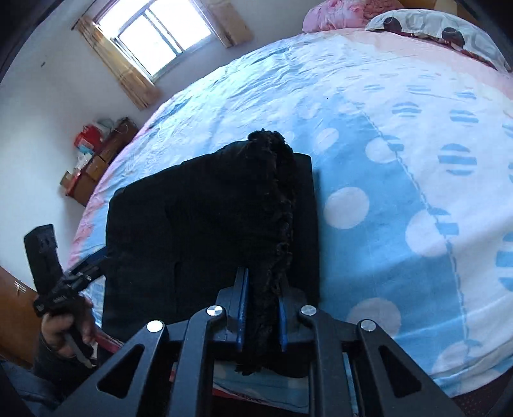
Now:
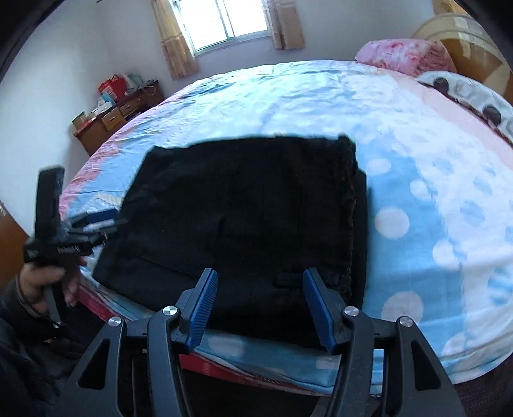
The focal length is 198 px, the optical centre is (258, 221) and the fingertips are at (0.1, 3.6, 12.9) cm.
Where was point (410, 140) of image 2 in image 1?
[363, 94]
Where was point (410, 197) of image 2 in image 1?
[368, 165]
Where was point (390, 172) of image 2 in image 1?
[338, 142]
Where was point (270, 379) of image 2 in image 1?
[254, 398]
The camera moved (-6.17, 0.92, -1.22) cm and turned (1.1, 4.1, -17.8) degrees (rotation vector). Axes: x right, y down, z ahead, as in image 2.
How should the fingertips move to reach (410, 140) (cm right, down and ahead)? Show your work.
In image 1: (363, 94)
Lens distortion: too large to triangulate
Depth by eye ≈ 19.5 cm
Right of the camera ≈ 21.1 cm
Down from the camera ≈ -11.1 cm
From the fingertips = (right, down, depth) - fingertips = (21.1, -11.1, 19.5) - (0.1, 3.6, 12.9) = (21.0, -14.7, 6.6) cm
Would the fingertips close on that exact spot? no
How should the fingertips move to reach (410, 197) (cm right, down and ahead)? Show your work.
In image 1: (368, 165)
Lens distortion: too large to triangulate
Depth by eye ≈ 14.1 cm
Right of the camera ≈ 14.0 cm
Down from the camera ≈ -2.2 cm
From the fingertips = (right, down, depth) - fingertips = (14.0, -2.2, 14.1) - (0.1, 3.6, 12.9) = (13.9, -5.8, 1.2) cm
Would the fingertips close on that exact spot? no
